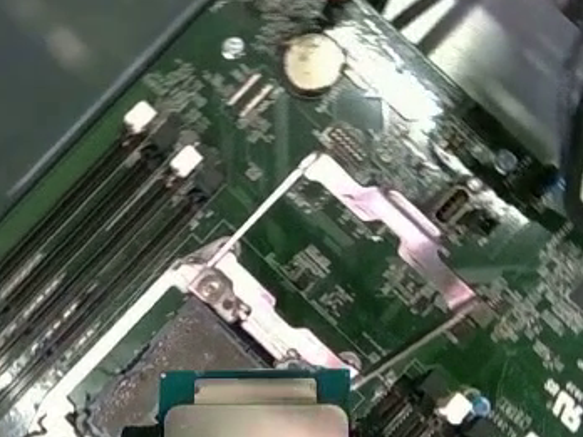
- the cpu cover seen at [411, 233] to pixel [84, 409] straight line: 0.124 m
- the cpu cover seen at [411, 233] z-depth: 0.232 m
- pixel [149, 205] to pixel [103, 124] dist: 0.033 m
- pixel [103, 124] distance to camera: 0.222 m
